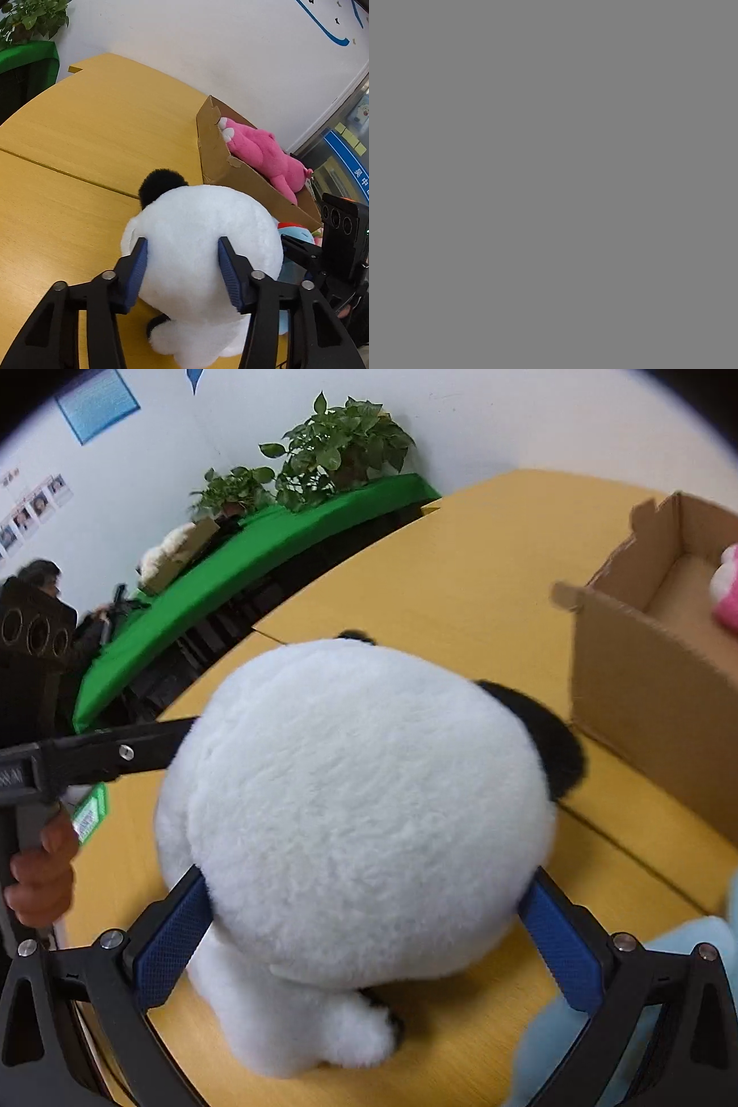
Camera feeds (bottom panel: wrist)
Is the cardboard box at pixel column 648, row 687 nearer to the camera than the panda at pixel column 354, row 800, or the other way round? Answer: panda
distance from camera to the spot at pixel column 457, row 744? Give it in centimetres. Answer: 9.2
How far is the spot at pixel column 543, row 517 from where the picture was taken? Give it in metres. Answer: 0.385
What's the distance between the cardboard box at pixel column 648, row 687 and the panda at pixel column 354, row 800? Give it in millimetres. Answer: 127
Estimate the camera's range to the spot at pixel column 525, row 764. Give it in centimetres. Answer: 9.5
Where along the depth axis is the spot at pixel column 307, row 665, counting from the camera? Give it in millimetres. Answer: 98
